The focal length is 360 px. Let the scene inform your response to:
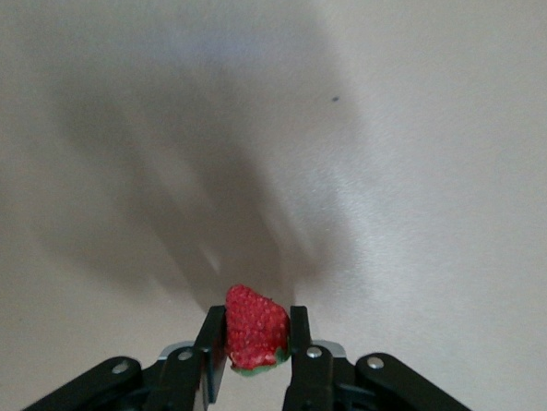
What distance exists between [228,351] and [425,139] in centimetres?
12.2

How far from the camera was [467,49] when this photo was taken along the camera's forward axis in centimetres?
15.0

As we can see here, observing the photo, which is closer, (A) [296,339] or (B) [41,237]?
(A) [296,339]

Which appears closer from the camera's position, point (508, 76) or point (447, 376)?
point (508, 76)

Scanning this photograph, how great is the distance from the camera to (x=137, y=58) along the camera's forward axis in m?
0.154

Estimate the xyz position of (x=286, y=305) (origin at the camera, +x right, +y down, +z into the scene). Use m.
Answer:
(0.006, 0.048, 0.170)

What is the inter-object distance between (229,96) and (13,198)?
109mm

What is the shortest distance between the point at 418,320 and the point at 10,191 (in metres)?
0.200

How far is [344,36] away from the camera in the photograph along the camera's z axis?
0.151m

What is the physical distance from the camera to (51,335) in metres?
0.176

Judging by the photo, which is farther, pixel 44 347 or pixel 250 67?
pixel 44 347

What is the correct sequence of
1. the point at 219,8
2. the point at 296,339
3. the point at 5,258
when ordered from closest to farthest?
the point at 296,339
the point at 219,8
the point at 5,258

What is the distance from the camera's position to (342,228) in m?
0.164

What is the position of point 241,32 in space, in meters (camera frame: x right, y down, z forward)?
(-0.014, -0.073, 0.151)

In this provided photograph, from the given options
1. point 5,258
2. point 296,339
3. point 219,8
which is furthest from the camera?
point 5,258

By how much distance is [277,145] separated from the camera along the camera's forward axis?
0.159 m

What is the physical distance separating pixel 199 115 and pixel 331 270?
0.302ft

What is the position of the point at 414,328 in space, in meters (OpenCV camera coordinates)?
(0.069, 0.060, 0.171)

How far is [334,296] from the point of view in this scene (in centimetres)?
16.9

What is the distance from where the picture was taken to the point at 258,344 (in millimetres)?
131

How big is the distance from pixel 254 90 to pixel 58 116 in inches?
3.42

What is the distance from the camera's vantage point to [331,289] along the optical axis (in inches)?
6.64

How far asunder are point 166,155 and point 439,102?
0.123 metres
